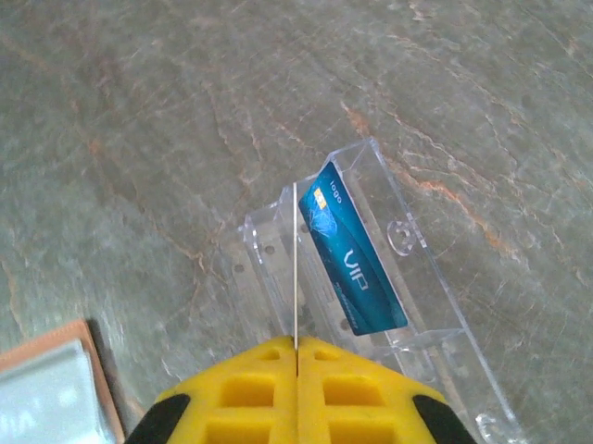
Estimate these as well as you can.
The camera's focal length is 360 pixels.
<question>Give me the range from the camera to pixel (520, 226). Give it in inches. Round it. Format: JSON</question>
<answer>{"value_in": 11}</answer>
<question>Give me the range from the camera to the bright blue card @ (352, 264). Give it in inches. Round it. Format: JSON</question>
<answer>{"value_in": 7}</answer>
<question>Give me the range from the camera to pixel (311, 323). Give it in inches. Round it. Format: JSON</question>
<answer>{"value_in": 10}</answer>
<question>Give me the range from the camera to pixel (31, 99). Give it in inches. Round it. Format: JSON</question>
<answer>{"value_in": 12}</answer>
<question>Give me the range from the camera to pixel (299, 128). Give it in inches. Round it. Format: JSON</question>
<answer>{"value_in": 11}</answer>
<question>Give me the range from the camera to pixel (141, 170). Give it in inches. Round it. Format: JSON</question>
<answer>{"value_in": 11}</answer>
